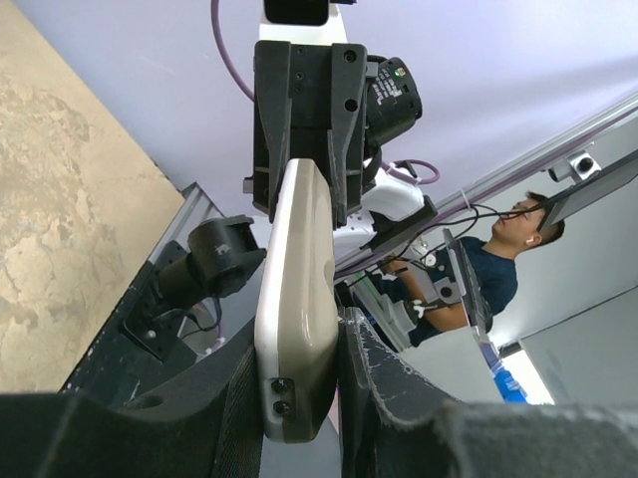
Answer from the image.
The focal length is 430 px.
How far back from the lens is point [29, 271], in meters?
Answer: 0.425 m.
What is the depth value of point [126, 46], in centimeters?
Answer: 69.2 cm.
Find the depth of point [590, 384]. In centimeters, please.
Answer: 282.2 cm.
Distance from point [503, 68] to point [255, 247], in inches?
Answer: 20.4 in.
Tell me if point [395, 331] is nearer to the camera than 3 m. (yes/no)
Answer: Yes.
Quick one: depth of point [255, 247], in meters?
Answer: 0.534 m.
